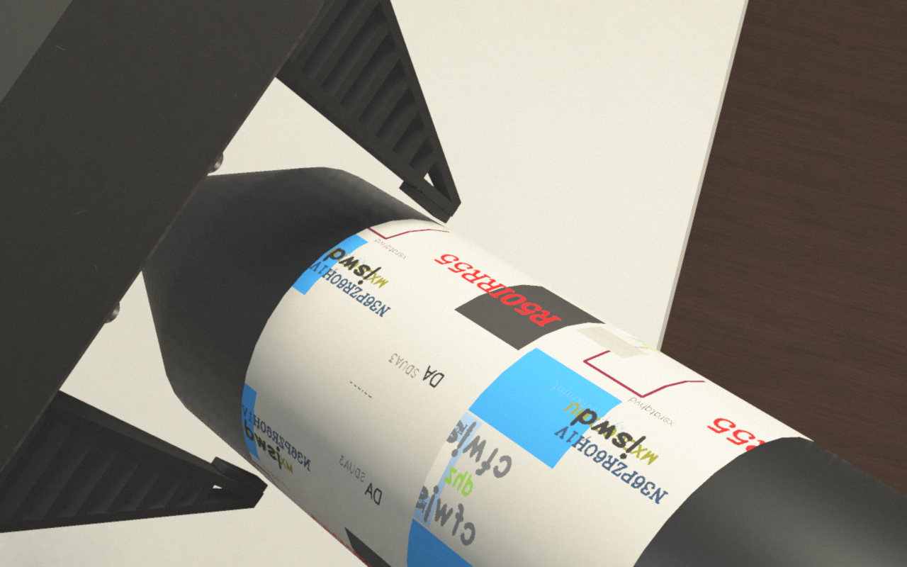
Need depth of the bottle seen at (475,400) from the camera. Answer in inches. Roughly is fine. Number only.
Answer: 11
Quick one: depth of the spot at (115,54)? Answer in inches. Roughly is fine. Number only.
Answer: 9
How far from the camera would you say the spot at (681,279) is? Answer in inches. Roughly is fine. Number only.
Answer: 59
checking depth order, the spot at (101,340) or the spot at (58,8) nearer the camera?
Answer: spot at (58,8)
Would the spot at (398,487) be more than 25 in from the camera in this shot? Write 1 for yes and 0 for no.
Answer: 0
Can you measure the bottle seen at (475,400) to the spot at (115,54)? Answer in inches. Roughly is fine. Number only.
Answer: 4
